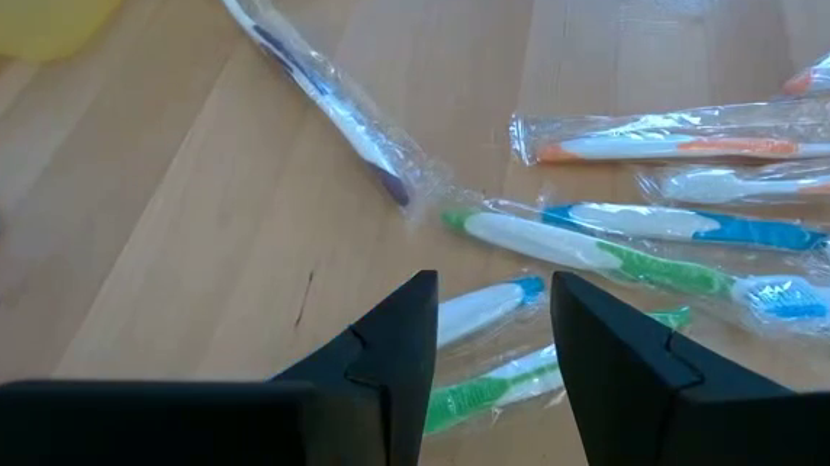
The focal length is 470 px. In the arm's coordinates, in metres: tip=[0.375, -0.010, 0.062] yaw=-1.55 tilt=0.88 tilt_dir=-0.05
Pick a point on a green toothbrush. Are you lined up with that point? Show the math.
Green toothbrush: at (527, 378)
Spot straight below the gripper: (464, 355)
Error right in the image ~ 0.020 m
Error up in the image ~ -0.008 m
Image right, in the arm's axes = (cos(yaw), sin(yaw)) = (cos(-1.55), sin(-1.55)) = (0.021, -1.000)
Image up, in the arm's axes = (-sin(yaw), cos(yaw)) = (1.000, 0.021)
Move = error right * image right + error up * image up = 0.020 * (0.021, -1.000) + (-0.008) * (1.000, 0.021) = (-0.008, -0.020) m
Target = tip + move = (0.375, -0.010) + (-0.008, -0.020) = (0.367, -0.030) m
Distance to move = sqrt((-0.008)**2 + (-0.020)**2) = 0.022 m
Lined up (within 0.02 m)? 0.022 >= 0.02, so no
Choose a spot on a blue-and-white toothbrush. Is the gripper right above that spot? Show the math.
Blue-and-white toothbrush: at (595, 218)
Spot straight below the gripper: (464, 355)
Error right in the image ~ 0.053 m
Error up in the image ~ 0.054 m
Image right, in the arm's axes = (cos(yaw), sin(yaw)) = (cos(-1.55), sin(-1.55)) = (0.021, -1.000)
Image up, in the arm's axes = (-sin(yaw), cos(yaw)) = (1.000, 0.021)
Move = error right * image right + error up * image up = 0.053 * (0.021, -1.000) + 0.054 * (1.000, 0.021) = (0.055, -0.052) m
Target = tip + move = (0.375, -0.010) + (0.055, -0.052) = (0.430, -0.062) m
Distance to move = sqrt(0.055**2 + (-0.052)**2) = 0.076 m
Lined up (within 0.02 m)? 0.076 >= 0.02, so no
